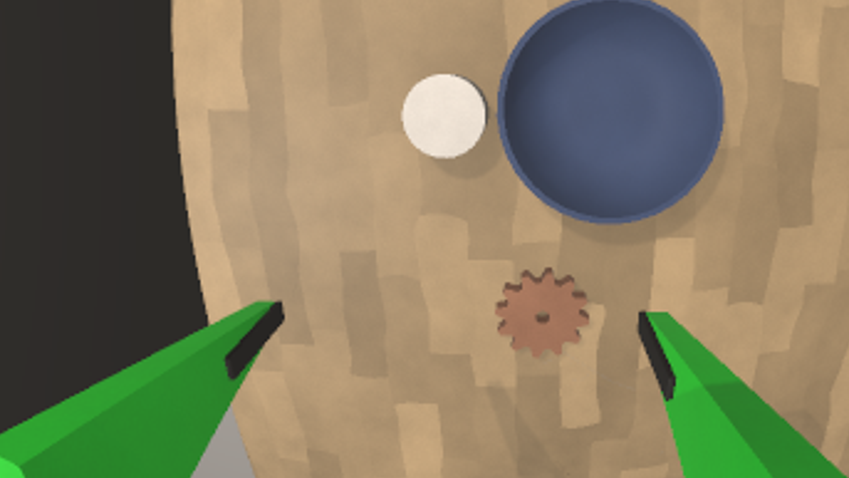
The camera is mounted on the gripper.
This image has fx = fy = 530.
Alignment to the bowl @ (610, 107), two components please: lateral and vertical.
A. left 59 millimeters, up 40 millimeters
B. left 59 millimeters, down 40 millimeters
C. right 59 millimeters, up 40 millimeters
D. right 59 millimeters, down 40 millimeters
C

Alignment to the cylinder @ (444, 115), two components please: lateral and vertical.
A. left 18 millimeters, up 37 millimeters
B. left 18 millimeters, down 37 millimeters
A

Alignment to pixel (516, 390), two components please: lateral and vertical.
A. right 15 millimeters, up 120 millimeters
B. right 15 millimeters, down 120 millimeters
B

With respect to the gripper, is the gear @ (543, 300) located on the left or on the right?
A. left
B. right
B

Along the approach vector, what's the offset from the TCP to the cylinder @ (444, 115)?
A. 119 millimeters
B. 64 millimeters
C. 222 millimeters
A

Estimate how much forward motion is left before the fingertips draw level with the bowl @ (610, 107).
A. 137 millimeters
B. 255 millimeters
A

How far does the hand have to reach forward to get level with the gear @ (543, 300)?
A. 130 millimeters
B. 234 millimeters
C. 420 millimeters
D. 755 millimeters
A

